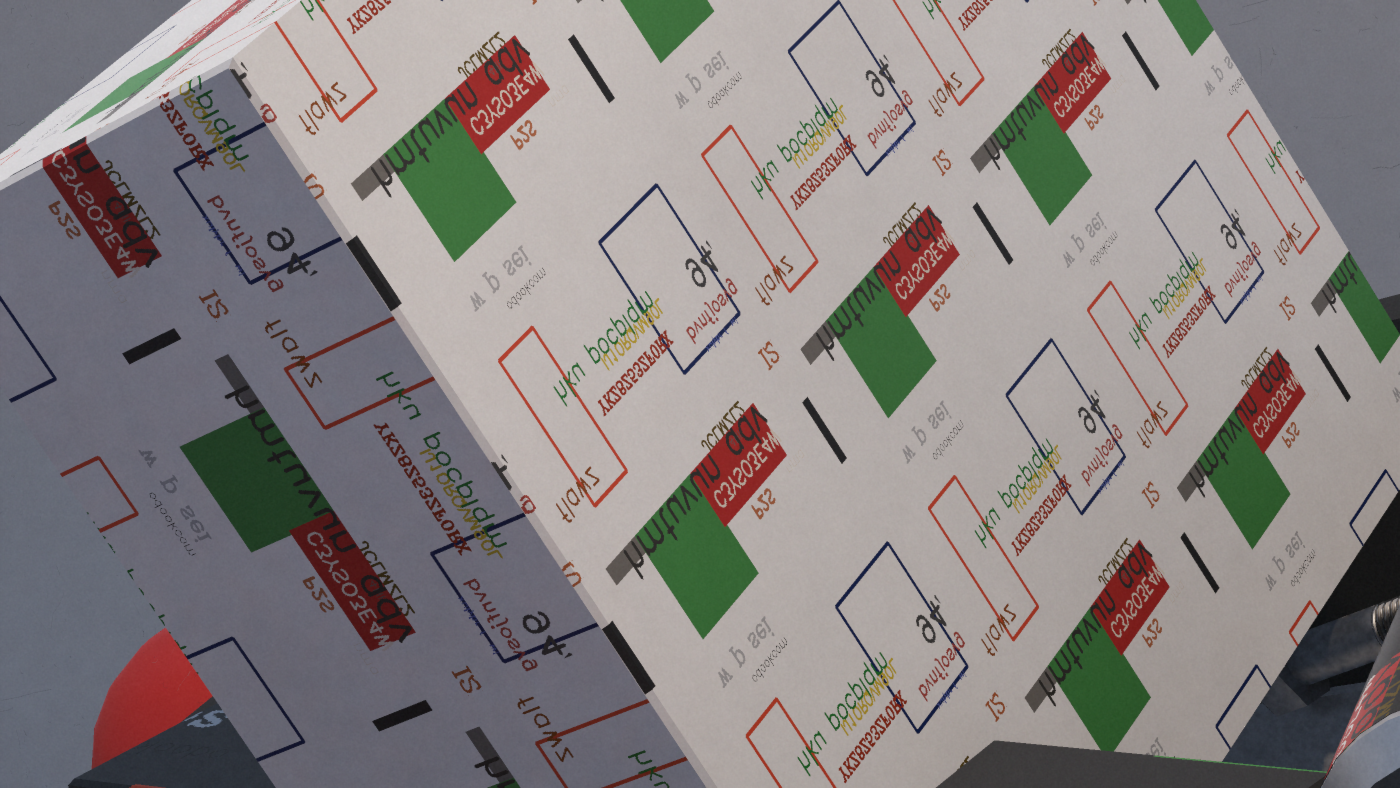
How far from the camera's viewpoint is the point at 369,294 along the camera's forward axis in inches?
22.22

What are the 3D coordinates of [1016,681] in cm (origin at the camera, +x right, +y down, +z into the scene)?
(4.2, 3.8, 63.2)

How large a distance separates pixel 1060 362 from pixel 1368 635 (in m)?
0.070

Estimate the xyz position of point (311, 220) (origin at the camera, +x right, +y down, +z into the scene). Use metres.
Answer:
(-0.046, -0.021, 0.563)

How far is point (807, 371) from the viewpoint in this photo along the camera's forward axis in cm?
62.0

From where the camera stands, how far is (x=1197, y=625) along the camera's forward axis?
668 millimetres

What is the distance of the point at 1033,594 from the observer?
2.104ft

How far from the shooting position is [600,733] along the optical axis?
1.912 feet

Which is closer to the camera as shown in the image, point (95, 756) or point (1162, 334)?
point (1162, 334)

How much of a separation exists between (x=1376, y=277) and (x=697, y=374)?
490 mm

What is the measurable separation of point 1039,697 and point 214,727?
0.432 feet

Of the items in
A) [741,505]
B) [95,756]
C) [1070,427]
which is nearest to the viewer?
[741,505]

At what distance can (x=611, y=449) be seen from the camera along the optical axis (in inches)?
23.04

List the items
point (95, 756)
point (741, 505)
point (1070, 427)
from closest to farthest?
point (741, 505)
point (1070, 427)
point (95, 756)

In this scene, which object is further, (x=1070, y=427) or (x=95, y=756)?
(x=95, y=756)

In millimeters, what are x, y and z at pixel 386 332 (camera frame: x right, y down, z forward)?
(-37, -7, 566)

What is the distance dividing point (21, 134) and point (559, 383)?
756 mm

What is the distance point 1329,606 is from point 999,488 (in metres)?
0.153

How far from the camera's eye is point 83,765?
56.08 inches

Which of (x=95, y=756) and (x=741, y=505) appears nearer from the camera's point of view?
(x=741, y=505)

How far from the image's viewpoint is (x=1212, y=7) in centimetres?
106.1

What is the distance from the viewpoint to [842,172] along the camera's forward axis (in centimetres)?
64.0

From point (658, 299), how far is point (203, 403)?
6.0 cm
